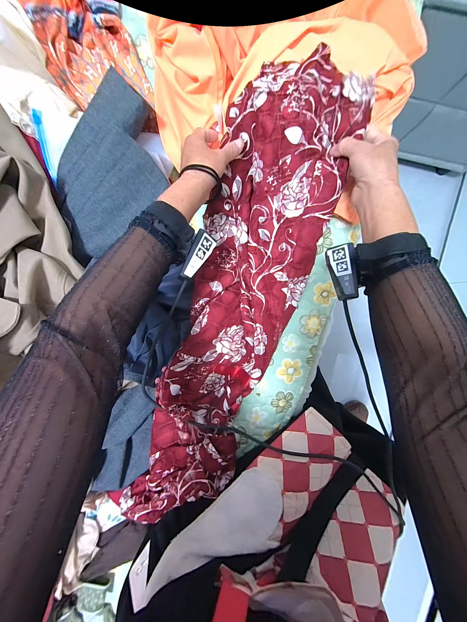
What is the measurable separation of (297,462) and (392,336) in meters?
0.260

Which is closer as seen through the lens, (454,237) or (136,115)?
(136,115)

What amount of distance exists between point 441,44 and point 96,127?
2.680 feet

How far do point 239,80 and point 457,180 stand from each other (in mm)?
961

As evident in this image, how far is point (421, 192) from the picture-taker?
2.607 ft

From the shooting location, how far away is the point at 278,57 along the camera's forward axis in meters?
0.305

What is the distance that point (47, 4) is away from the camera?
32.4 cm

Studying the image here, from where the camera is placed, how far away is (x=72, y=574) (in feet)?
1.162

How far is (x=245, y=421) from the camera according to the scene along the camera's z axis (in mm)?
391

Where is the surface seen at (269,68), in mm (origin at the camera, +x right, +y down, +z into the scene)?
(55, -368, 306)

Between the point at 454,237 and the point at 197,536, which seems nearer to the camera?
the point at 197,536

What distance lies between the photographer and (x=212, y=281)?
35.5cm

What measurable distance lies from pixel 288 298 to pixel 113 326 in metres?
0.265

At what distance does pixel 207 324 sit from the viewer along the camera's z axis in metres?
0.340

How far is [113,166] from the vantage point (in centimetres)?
29.7

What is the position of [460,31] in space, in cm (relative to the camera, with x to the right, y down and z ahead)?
(50.7, -62.6, 45.1)

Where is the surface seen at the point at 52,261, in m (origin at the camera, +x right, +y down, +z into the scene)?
(-0.261, -0.071, 0.290)

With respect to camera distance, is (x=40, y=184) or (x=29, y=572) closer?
(x=29, y=572)

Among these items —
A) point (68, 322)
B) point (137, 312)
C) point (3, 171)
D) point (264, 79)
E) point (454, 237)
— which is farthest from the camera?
point (454, 237)

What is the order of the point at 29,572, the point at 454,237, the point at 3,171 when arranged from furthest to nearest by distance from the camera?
1. the point at 454,237
2. the point at 3,171
3. the point at 29,572

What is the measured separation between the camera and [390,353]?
0.208m

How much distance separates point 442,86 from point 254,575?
3.645 feet

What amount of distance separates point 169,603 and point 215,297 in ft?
1.554
